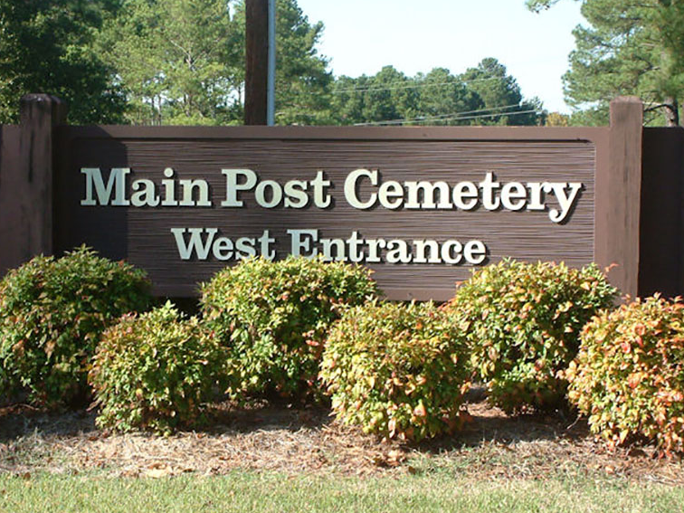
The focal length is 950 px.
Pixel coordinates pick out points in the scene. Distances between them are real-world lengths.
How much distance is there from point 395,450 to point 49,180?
12.3 ft

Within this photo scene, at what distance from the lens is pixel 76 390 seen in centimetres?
671

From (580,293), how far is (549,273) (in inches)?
9.5

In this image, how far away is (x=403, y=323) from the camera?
6041 mm

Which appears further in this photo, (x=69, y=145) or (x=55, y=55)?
(x=55, y=55)

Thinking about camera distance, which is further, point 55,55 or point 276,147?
point 55,55

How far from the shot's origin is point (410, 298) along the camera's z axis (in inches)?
299

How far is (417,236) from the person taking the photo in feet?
24.9

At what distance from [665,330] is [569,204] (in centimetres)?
186

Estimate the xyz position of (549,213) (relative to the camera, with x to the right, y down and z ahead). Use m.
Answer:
(1.63, -0.34, 7.50)

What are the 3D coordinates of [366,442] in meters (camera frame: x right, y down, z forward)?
(0.16, 1.18, 6.04)

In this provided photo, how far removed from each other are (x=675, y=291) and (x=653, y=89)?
17.2 metres

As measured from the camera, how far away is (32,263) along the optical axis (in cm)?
685

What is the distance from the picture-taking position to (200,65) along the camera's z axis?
56072 mm

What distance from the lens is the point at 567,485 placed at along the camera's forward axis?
5.35 m

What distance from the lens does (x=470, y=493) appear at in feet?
16.8

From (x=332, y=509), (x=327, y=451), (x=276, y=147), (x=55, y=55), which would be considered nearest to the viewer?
(x=332, y=509)

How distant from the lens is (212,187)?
775 centimetres

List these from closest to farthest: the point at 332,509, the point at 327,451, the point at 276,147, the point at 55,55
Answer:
the point at 332,509 < the point at 327,451 < the point at 276,147 < the point at 55,55

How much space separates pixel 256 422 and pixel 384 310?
125 centimetres

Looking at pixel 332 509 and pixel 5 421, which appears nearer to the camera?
pixel 332 509

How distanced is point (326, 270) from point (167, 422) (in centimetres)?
156

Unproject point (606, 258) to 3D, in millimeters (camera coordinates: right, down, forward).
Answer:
(2035, 13, 7377)
